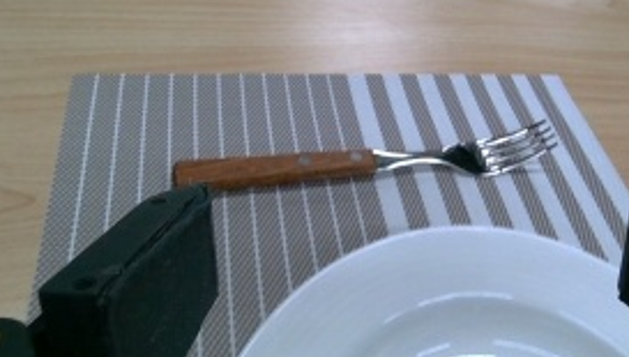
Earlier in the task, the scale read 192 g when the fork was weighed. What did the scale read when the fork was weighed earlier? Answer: 192 g
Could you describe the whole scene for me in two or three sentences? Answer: A fork with a wooden handle and metal tines lies on a striped placemat, with a round plate partly in view below it. The placemat rests on a light wood-grain surface. Dark gripper fingers show at the left and right edges of the view.
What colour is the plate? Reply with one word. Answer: White
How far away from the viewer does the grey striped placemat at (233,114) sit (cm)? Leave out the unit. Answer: 28.1
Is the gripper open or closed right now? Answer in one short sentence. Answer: The gripper is open.
